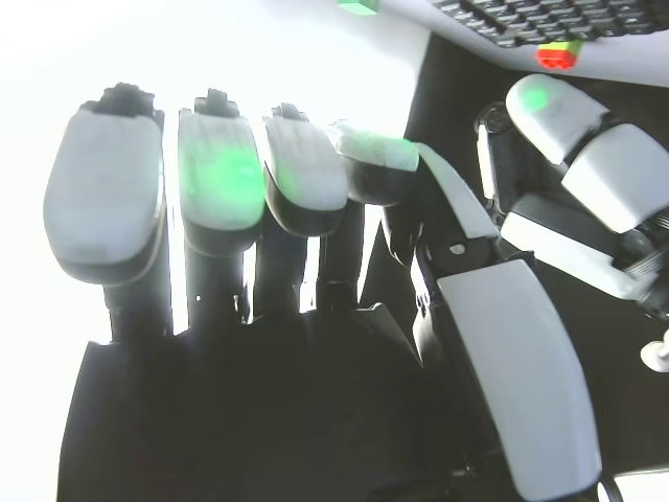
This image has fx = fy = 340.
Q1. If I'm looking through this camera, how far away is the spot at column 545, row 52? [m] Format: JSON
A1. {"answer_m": 0.307}

